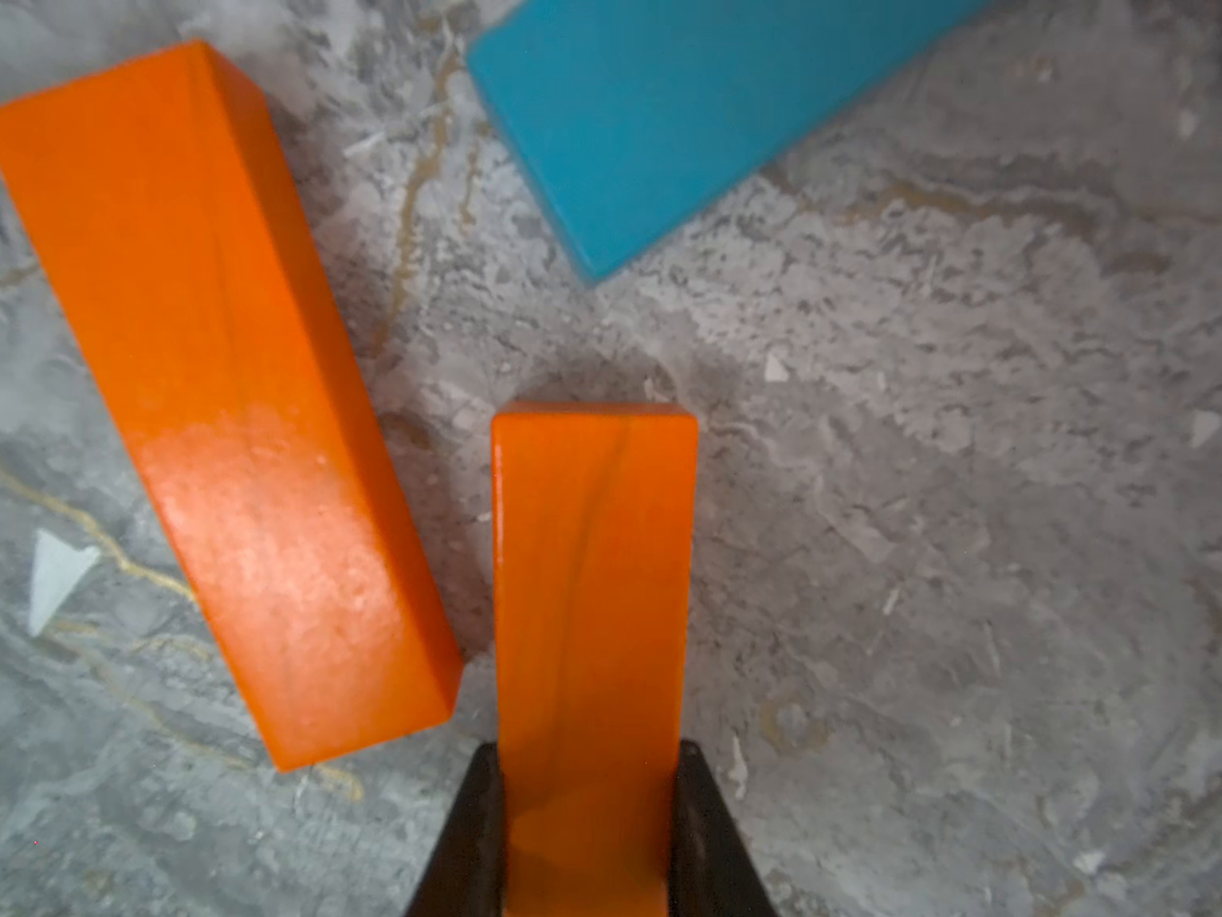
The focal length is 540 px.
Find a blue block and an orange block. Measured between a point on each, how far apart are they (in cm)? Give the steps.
Blue block: pixel (629, 88), depth: about 6.7 cm
Orange block: pixel (591, 466), depth: about 7.4 cm
Gap across the image: about 4.5 cm
Depth gap = 7.4 - 6.7 = 0.7 cm
Total distance = sqrt(gap across the image^2 + depth gap^2) = sqrt(4.5^2 + 0.7^2) = 4.6 cm
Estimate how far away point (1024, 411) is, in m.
0.09
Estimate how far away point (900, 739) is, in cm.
10.4
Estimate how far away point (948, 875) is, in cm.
11.2
